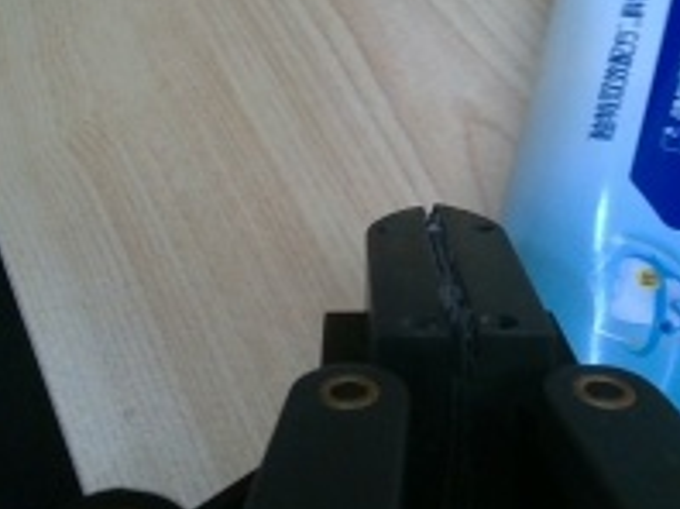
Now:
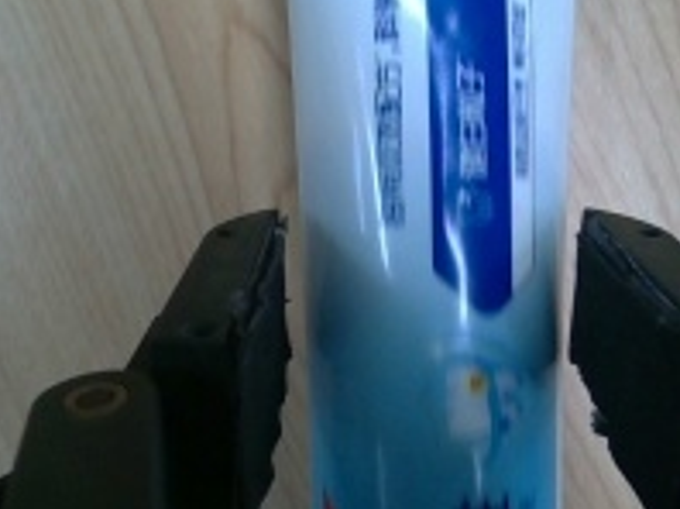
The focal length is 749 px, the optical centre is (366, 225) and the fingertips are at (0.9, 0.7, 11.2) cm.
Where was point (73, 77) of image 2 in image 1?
[344, 182]
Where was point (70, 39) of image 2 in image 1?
[339, 156]
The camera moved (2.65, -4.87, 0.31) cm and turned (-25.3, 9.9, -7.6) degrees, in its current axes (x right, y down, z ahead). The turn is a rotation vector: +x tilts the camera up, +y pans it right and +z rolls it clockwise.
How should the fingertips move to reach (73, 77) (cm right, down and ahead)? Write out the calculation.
In image 1: (344, 182)
Lens distortion: small
With the camera's turn undone = (344, 182) rotated by (25.3, -9.9, 7.6) degrees = (230, -201)
Disparity in y = -201 − 77 = -278 px
Pixels from centre = -201 − 225 = -426 px
Depth = (focal length × move down − pixels from centre × move ahead) / disparity = (749 × (-4.87) − (-426) × 0.31) / (-278) = (-3647.63 − (-132.06)) / (-278) = -3515.57 / (-278) = 12.6 cm
Right of the camera = (x − centre x) × depth / focal length = (73 − 366) × 12.6 / 749 = -4.9 cm
Down from the camera = (y − centre y) × depth / focal length = (77 − 225) × 12.6 / 749 = -2.5 cm
From the fingertips = (right, down, depth) − fingertips = (-4.9, -2.5, 12.6) − (0.9, 0.7, 11.2) = (-5.8, -3.2, 1.4) cm
Between the fingers? no
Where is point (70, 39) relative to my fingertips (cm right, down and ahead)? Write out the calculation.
In image 1: (339, 156)
Lens distortion: small
With the camera's turn undone = (339, 156) rotated by (25.3, -9.9, 7.6) degrees = (227, -237)
Disparity in y = -237 − 39 = -276 px
Pixels from centre = -237 − 225 = -462 px
Depth = (focal length × move down − pixels from centre × move ahead) / disparity = (749 × (-4.87) − (-462) × 0.31) / (-276) = (-3647.63 − (-143.22)) / (-276) = -3504.41 / (-276) = 12.7 cm
Right of the camera = (x − centre x) × depth / focal length = (70 − 366) × 12.7 / 749 = -5.0 cm
Down from the camera = (y − centre y) × depth / focal length = (39 − 225) × 12.7 / 749 = -3.2 cm
From the fingertips = (right, down, depth) − fingertips = (-5.0, -3.2, 12.7) − (0.9, 0.7, 11.2) = (-5.9, -3.9, 1.5) cm
Between the fingers? no
